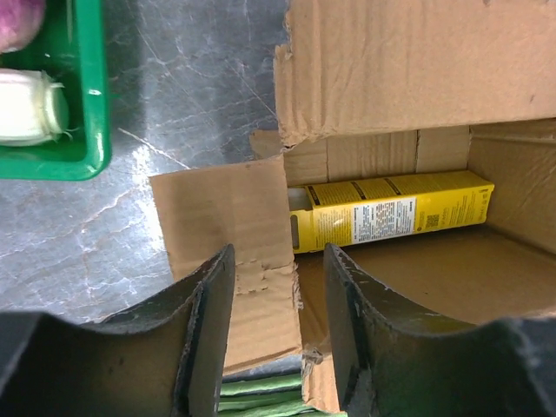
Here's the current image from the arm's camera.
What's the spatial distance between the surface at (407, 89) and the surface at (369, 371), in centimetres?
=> Around 11.9cm.
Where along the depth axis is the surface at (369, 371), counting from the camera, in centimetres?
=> Its depth is about 7.3cm.
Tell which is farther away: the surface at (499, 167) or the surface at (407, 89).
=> That would be the surface at (499, 167).
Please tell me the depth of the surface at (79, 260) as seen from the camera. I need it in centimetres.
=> Depth: 27.4cm.
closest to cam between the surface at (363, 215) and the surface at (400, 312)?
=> The surface at (400, 312) is closest.
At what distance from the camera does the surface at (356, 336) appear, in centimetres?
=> About 8.5cm.
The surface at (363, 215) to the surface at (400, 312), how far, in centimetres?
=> 19.7cm
